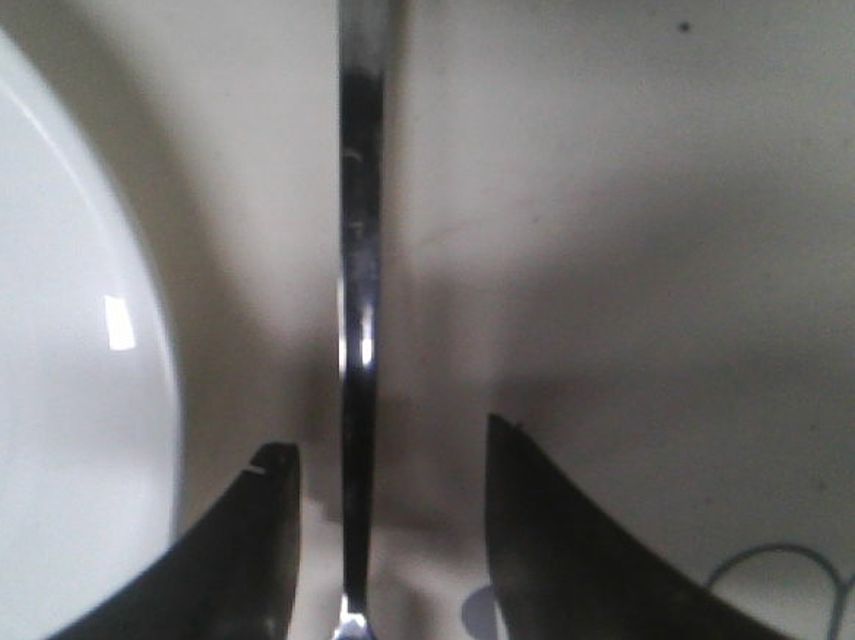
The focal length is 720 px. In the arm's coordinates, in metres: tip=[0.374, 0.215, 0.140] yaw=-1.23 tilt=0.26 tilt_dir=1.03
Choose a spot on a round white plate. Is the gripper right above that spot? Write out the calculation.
Round white plate: at (51, 401)
Spot straight below the gripper: (414, 457)
Offset right in the image ≈ -0.067 m
Offset up in the image ≈ 0.012 m
Image right, in the arm's axes = (cos(yaw), sin(yaw)) = (cos(-1.23), sin(-1.23)) = (0.334, -0.942)
Image up, in the arm's axes = (-sin(yaw), cos(yaw)) = (0.942, 0.334)
Move = offset right × image right + offset up × image up = -0.067 × (0.334, -0.942) + 0.012 × (0.942, 0.334) = (-0.011, 0.067) m
New position = tip + move = (0.374, 0.215) + (-0.011, 0.067) = (0.363, 0.282) m
Distance to move = √((-0.011)² + 0.067²) = 0.068 m
Lined up (within 0.02 m)? 0.068 ≥ 0.02, so no
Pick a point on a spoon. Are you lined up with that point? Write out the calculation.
Spoon: at (363, 196)
Spot straight below the gripper: (414, 457)
Offset right in the image ≈ -0.008 m
Offset up in the image ≈ 0.047 m
Image right, in the arm's axes = (cos(yaw), sin(yaw)) = (cos(-1.23), sin(-1.23)) = (0.334, -0.942)
Image up, in the arm's axes = (-sin(yaw), cos(yaw)) = (0.942, 0.334)
Move = offset right × image right + offset up × image up = -0.008 × (0.334, -0.942) + 0.047 × (0.942, 0.334) = (0.042, 0.023) m
New position = tip + move = (0.374, 0.215) + (0.042, 0.023) = (0.416, 0.238) m
Distance to move = √(0.042² + 0.023²) = 0.048 m
Lined up (within 0.02 m)? 0.048 ≥ 0.02, so no
